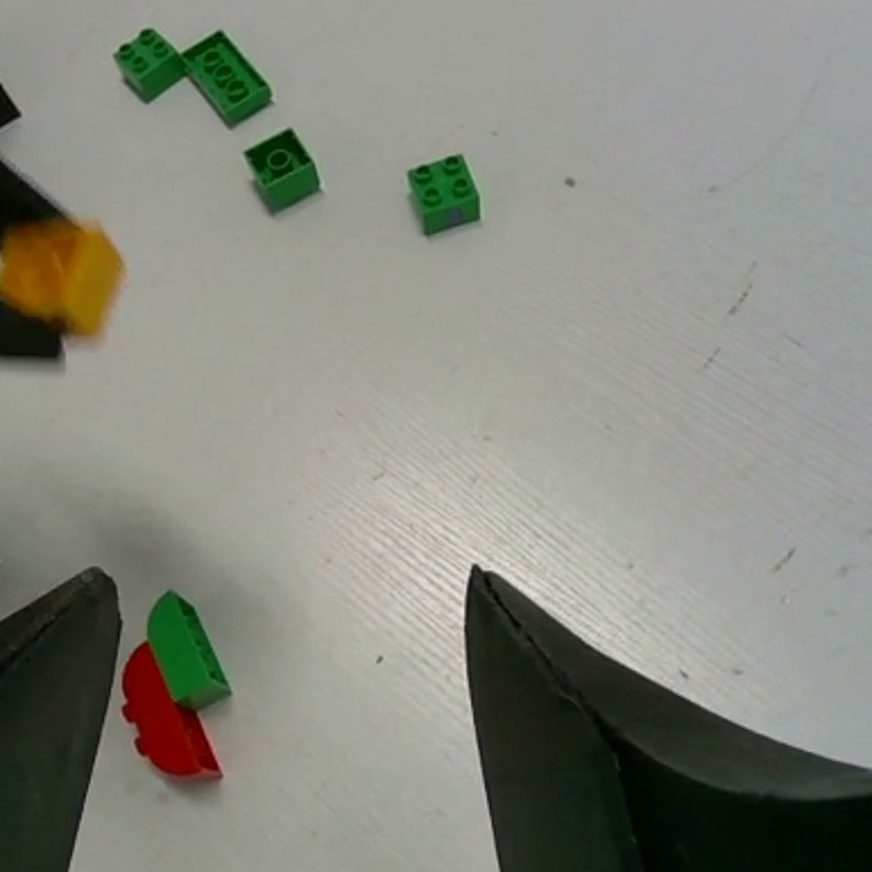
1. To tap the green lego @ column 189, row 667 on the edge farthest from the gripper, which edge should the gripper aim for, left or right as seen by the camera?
left
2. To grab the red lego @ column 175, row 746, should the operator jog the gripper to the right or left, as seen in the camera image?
left
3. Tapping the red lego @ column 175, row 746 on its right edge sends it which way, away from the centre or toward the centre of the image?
away from the centre
